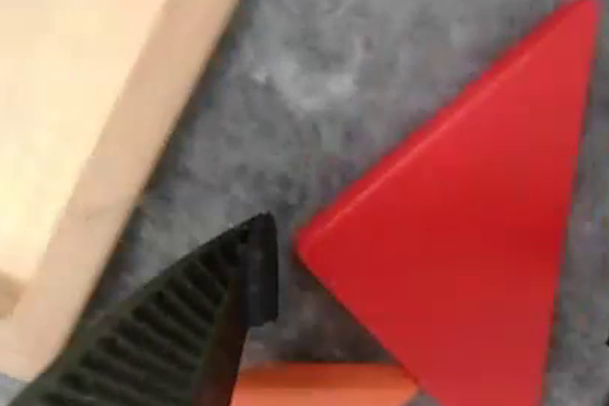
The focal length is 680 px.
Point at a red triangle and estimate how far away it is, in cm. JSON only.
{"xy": [440, 248], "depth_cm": 12.1}
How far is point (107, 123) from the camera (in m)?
0.111
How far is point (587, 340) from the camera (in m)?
0.135
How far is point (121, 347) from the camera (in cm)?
8.7
